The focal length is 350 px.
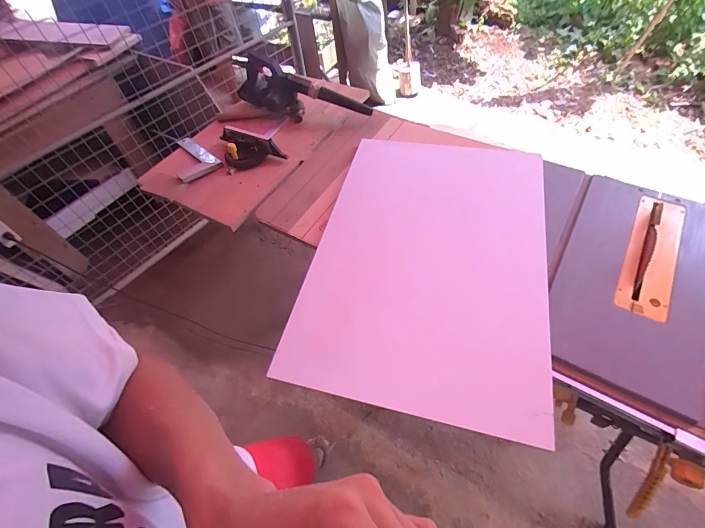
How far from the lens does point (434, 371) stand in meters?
0.67

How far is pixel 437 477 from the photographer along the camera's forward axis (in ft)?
4.28

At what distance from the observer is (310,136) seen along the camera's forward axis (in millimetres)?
1194

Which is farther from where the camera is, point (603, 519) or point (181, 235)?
point (181, 235)

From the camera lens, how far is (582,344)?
68.5cm

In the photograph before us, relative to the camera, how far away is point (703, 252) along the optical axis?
2.569ft

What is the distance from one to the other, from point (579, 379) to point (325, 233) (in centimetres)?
62.7

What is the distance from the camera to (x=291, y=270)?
203.2cm

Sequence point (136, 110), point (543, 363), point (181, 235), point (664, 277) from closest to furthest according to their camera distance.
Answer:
1. point (543, 363)
2. point (664, 277)
3. point (136, 110)
4. point (181, 235)

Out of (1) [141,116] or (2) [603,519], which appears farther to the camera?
(1) [141,116]

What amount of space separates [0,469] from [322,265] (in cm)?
68.1

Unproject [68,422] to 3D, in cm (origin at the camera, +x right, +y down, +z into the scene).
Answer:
(-18.8, 10.5, 23.2)

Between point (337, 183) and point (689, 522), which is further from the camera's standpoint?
point (689, 522)

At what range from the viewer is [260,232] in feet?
7.01

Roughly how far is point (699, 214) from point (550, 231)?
365 millimetres

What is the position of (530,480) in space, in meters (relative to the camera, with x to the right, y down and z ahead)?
(0.668, 0.813, 1.316)

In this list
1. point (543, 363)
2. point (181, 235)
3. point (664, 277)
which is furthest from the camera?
point (181, 235)

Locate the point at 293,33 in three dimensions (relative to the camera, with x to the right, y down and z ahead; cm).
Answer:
(-31.2, -122.3, 186.3)

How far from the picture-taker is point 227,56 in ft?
5.54

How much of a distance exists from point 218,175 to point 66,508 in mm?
1050

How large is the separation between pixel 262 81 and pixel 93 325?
3.799 feet

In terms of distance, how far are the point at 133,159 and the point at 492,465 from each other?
2.07 m

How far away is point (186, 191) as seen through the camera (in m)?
1.10
